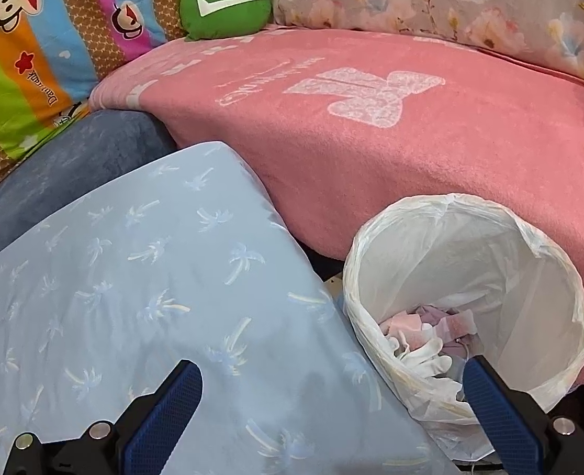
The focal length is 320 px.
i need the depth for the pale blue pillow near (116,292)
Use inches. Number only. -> 12.4
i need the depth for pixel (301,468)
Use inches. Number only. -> 7.1
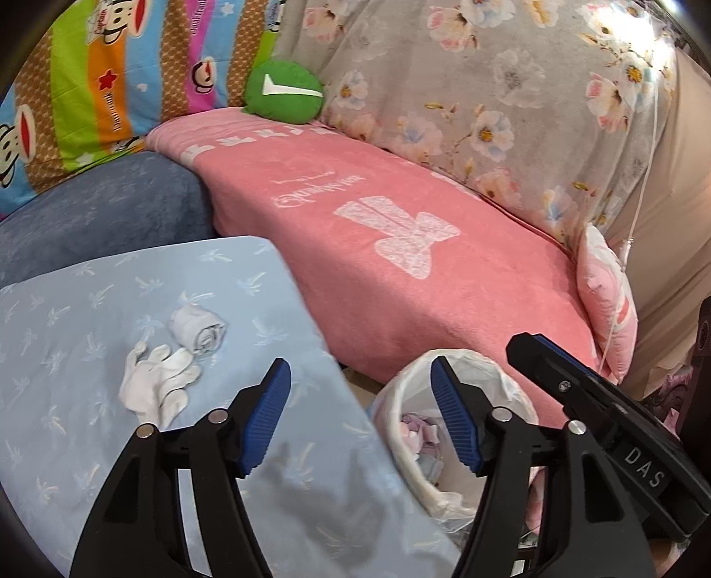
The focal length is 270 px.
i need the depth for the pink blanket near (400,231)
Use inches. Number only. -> 20.9
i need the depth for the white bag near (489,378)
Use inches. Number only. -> 15.4
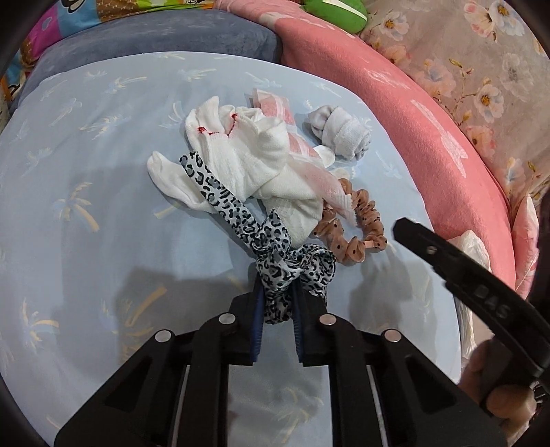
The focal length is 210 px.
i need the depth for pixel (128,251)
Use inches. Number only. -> 4.2
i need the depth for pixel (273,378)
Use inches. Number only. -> 4.1
